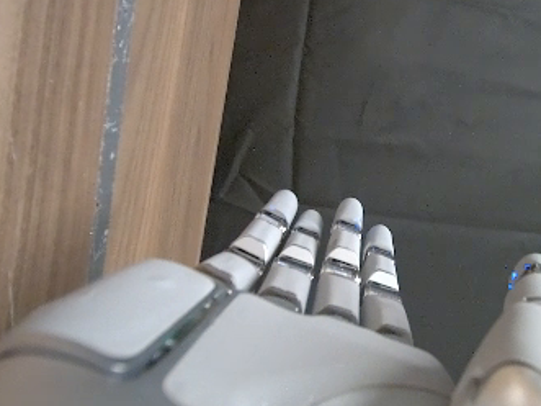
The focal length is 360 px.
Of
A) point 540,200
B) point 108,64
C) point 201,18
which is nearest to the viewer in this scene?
point 108,64

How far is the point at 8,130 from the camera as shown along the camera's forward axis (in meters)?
0.185

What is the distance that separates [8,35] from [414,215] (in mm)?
472

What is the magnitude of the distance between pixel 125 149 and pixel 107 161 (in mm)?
20

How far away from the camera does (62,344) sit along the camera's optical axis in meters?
0.064

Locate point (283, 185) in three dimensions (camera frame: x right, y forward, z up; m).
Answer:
(0.023, 0.537, 0.022)

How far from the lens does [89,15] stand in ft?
0.727

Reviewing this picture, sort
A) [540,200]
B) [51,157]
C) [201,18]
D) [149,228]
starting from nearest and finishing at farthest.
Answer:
[51,157] → [149,228] → [201,18] → [540,200]

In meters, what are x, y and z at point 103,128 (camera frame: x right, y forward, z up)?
(-0.091, 0.253, 0.039)

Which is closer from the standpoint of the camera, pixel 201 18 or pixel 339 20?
pixel 201 18

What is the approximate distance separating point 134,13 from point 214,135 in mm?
240

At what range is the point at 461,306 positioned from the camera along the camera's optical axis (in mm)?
535

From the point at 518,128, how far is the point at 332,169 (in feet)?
0.980

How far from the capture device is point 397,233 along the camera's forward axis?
1.733 ft

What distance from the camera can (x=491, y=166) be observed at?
0.502 metres

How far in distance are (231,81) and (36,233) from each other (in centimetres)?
36.4

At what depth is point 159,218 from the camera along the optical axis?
0.364 meters

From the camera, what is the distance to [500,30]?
48.1 cm

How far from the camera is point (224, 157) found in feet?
1.775

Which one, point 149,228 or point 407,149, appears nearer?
point 149,228

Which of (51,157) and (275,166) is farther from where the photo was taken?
(275,166)

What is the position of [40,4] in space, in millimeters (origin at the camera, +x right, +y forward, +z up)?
(-90, 189, 75)

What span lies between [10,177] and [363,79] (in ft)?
1.393
